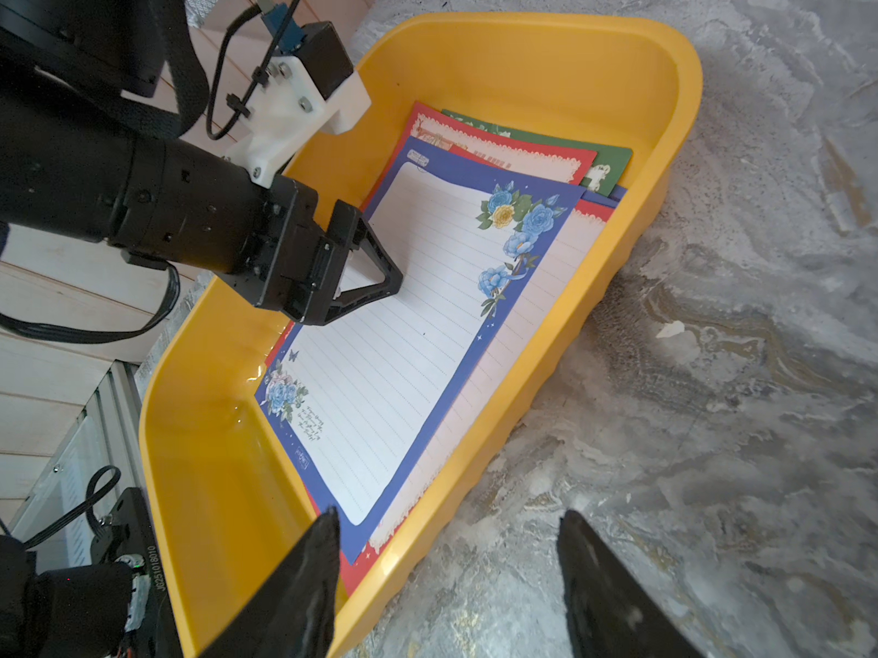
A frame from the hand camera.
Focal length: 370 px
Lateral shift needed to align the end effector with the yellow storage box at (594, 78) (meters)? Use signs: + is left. -0.076
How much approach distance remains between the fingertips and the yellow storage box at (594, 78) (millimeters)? 174
